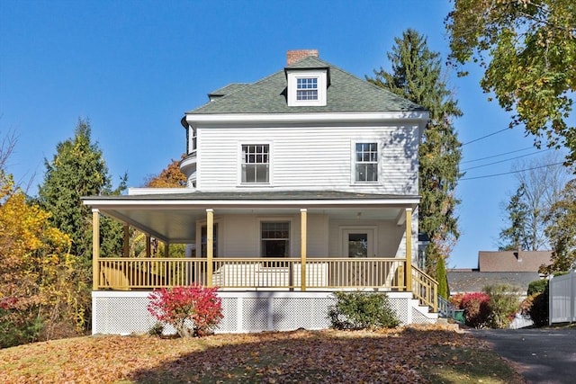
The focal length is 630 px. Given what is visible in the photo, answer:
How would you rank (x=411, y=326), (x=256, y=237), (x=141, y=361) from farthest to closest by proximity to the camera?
(x=256, y=237) > (x=411, y=326) > (x=141, y=361)

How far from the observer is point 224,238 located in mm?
20125

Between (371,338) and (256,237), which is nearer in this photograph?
(371,338)

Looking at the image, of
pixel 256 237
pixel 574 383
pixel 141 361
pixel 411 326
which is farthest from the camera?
pixel 256 237

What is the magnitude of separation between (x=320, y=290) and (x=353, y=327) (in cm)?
193

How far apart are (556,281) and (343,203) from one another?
11.6 meters

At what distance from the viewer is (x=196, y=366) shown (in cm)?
1200

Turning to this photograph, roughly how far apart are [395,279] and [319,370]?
26.3 feet

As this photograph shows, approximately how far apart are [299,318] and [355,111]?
702 cm

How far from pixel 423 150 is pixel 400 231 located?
53.0ft

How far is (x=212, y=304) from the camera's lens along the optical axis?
16.0 meters

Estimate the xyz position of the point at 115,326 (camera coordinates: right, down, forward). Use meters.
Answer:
(-4.77, 3.73, 17.52)

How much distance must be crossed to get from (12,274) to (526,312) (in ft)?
71.9

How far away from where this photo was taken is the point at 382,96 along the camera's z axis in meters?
21.5

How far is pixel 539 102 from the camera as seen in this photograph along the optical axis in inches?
734

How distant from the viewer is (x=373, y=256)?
66.2ft

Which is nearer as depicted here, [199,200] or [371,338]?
[371,338]

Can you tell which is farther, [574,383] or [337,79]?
[337,79]

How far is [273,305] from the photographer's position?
57.5 ft

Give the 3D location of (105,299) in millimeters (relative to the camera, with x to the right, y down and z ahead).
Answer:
(-5049, 2967, 17547)

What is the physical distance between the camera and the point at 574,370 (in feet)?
36.0

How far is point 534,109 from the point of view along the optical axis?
19.0m

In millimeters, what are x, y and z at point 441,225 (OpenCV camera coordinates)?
(8585, 1863, 35438)
